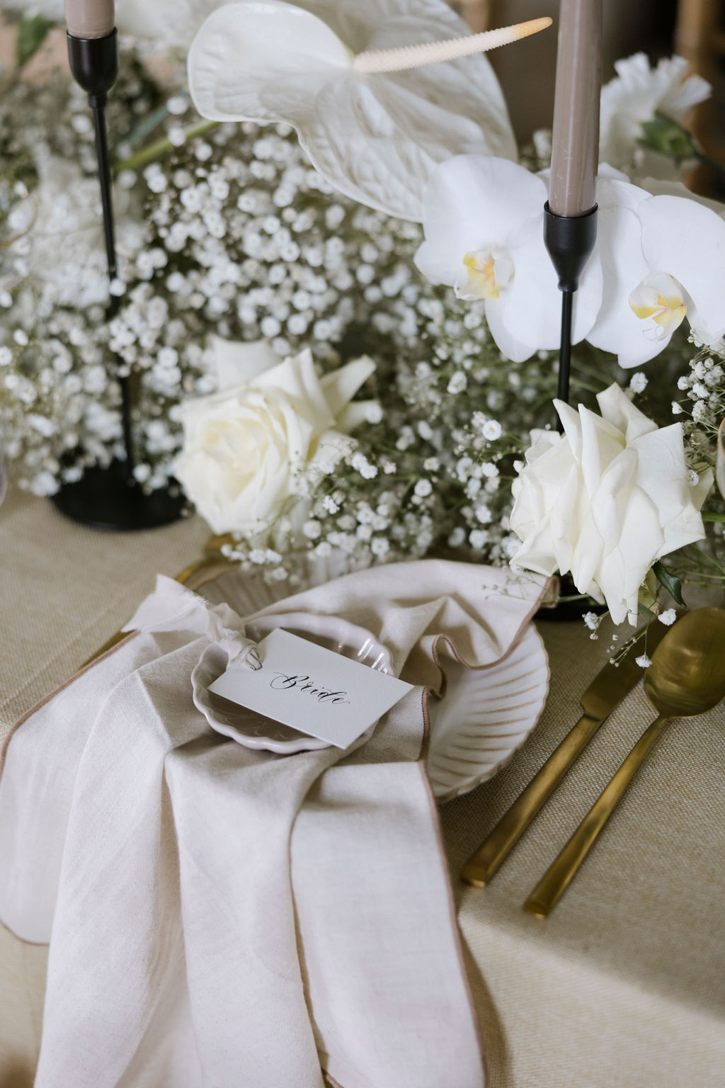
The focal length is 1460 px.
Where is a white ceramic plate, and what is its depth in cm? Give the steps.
Position in the image: (463, 706)
Opposite edges: (221, 576), (525, 739)
Apparent size = sqrt((525 - 221)**2 + (739 - 576)**2) = 345 px
True size ~ 17.8 cm
Depth = focal length * true size / apparent size = 1460 * 17.8 / 345 = 75.3 cm
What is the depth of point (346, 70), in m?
0.819
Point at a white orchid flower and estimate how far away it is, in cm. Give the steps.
Position in the image: (500, 251)
Opposite edges: (444, 162), (556, 347)
Apparent size = sqrt((556 - 444)**2 + (347 - 162)**2) = 216 px
True size ~ 11.3 cm
Depth = focal length * true size / apparent size = 1460 * 11.3 / 216 = 76.4 cm
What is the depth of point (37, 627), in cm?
85.3
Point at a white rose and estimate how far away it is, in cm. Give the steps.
Position in the image: (607, 501)
Opposite edges: (583, 592), (629, 401)
Apparent size = sqrt((629 - 583)**2 + (592 - 401)**2) = 196 px
True size ~ 9.3 cm
Depth = focal length * true size / apparent size = 1460 * 9.3 / 196 = 69.3 cm
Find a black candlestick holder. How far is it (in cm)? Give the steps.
Position in the image: (119, 479)
Opposite edges: (93, 40), (123, 531)
Apparent size = sqrt((123 - 93)**2 + (531 - 40)**2) = 492 px
True size ~ 32.3 cm
Depth = focal length * true size / apparent size = 1460 * 32.3 / 492 = 95.8 cm
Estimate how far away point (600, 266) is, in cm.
73.8
